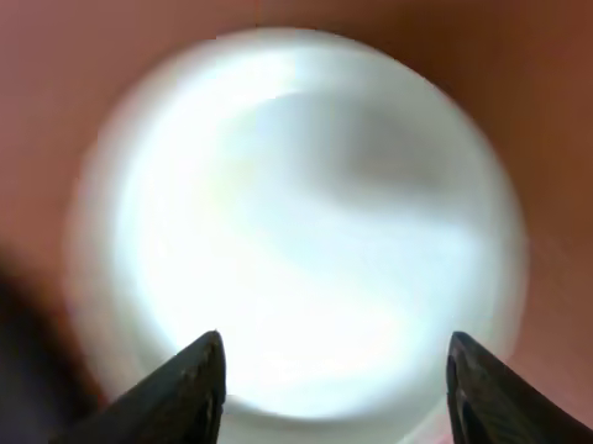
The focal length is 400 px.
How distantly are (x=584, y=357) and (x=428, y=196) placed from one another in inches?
3.82

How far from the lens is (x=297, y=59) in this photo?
0.204 metres

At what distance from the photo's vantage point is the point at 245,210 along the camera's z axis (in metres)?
0.212

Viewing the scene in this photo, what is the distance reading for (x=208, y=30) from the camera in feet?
0.744

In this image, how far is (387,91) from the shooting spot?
0.191 meters

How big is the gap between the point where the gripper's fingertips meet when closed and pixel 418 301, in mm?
102

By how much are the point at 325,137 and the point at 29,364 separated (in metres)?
0.223

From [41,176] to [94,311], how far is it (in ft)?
0.301

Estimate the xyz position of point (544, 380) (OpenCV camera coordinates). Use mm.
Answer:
(109, 70, 167)

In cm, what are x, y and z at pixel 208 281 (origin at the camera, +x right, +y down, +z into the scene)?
(-4.6, 3.2, 21.7)

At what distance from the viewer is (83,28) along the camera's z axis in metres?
0.254

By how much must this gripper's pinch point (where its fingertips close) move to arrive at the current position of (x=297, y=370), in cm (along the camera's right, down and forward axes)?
(-0.7, 4.0, 10.6)

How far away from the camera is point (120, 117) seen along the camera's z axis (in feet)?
0.794

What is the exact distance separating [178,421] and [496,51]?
0.635 ft

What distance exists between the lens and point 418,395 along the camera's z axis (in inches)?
7.20

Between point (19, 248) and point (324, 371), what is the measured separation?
20.2 cm

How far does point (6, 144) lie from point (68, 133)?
1.89 inches

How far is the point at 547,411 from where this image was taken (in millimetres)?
58

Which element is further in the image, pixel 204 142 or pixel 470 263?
pixel 204 142

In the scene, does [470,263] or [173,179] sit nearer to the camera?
[470,263]

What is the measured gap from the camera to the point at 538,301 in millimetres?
169

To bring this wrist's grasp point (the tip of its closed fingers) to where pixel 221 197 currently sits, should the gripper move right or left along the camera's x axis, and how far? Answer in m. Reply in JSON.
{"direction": "left", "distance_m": 0.047}

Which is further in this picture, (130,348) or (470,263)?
(130,348)

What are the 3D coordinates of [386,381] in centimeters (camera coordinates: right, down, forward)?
(4.3, 7.6, 18.8)

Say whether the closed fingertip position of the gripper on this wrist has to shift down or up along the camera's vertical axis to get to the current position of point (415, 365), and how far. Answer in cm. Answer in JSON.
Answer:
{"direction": "down", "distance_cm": 3.3}
